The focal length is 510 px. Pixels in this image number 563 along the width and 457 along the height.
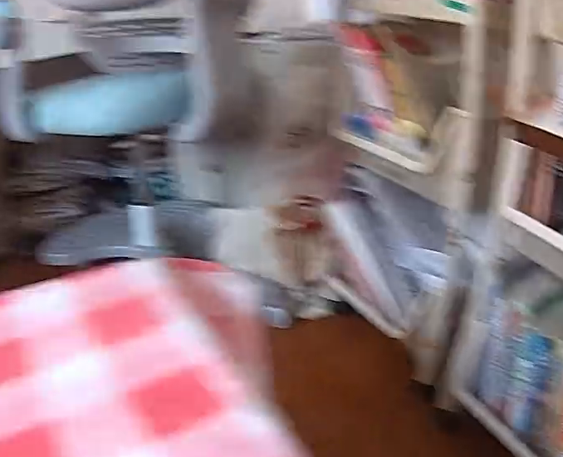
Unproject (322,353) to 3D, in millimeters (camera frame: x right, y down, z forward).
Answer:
(90, 258, 1052)

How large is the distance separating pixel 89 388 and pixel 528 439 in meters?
0.719

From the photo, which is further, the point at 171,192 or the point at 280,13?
the point at 171,192

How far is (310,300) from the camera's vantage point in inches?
45.28

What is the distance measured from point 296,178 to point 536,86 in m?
0.541

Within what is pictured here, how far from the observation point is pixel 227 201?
1207 mm

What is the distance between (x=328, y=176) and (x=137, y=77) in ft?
1.510

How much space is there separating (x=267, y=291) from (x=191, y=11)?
0.636 m

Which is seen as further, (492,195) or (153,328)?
(492,195)

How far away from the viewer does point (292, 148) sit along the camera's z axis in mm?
1012

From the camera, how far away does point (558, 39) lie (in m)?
0.567

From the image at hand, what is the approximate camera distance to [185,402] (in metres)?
0.330

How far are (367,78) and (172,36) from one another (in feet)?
1.127

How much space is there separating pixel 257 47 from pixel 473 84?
1.394 feet

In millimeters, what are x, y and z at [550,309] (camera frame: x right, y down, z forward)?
(452, 107, 759)

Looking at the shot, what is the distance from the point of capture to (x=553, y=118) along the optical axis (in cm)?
57.1

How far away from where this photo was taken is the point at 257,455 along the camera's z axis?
28.9 centimetres

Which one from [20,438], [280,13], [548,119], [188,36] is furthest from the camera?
[280,13]

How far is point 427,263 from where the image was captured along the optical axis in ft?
2.953

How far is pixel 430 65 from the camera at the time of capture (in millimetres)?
928

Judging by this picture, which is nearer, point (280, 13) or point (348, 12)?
point (348, 12)

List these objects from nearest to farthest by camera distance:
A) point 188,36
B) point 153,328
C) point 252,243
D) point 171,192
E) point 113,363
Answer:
point 113,363
point 153,328
point 188,36
point 252,243
point 171,192

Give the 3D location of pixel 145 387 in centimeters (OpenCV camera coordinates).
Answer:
(-9.5, 11.3, 34.2)
